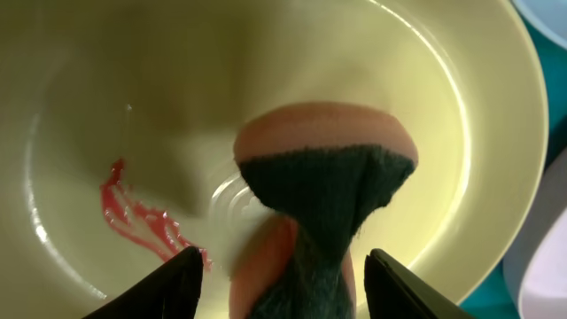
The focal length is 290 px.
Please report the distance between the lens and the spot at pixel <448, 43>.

Close to 8.6 centimetres.

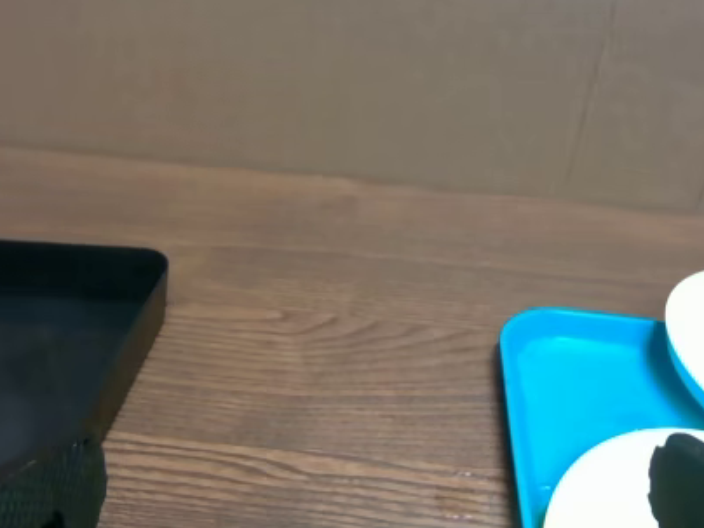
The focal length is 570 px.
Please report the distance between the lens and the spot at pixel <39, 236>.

Close to 48.0 centimetres.

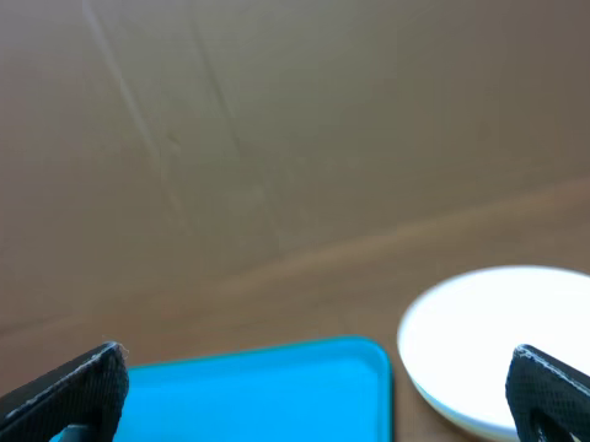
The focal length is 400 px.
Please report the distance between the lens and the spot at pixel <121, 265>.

Close to 72.1 centimetres.

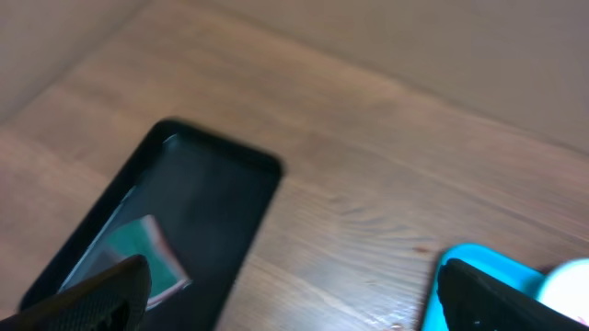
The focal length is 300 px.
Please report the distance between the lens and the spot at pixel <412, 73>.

Close to 50.2 centimetres.

